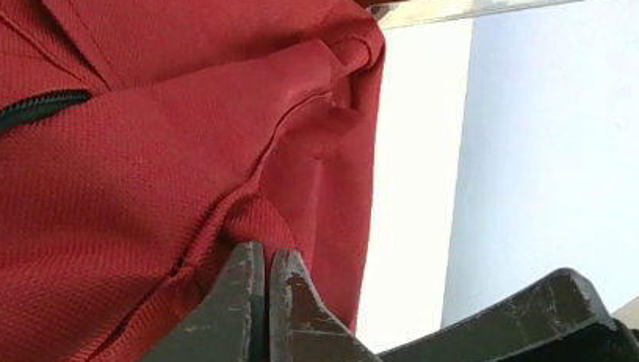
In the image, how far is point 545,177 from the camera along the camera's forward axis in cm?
78.0

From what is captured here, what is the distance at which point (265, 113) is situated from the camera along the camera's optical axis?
0.201m

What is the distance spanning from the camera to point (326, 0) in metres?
0.250

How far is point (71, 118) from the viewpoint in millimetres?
158

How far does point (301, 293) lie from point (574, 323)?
0.355 feet

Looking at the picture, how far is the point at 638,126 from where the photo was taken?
717 mm

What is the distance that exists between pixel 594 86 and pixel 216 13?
0.605 metres

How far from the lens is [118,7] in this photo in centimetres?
18.7

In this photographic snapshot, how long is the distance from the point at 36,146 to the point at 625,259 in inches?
28.94

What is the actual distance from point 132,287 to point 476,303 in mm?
771

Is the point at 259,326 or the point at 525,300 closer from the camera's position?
the point at 259,326

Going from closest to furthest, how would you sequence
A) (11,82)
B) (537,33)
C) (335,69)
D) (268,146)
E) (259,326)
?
(259,326)
(11,82)
(268,146)
(335,69)
(537,33)

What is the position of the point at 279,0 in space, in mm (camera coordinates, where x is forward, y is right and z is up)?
(234, -14, 62)

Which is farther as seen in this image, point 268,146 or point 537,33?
point 537,33

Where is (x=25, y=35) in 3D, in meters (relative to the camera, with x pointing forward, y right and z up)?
(0.166, -0.075, 0.037)

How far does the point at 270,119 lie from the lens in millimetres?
202

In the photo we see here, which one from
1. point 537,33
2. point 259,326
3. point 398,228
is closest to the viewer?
point 259,326

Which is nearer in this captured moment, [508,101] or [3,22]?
[3,22]

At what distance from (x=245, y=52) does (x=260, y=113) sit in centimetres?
3.3

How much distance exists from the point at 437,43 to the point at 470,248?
31.7 cm

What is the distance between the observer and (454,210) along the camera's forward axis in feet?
2.772

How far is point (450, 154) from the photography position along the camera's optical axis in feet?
2.370

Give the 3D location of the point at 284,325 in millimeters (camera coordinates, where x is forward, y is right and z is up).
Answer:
(97, -5, -21)
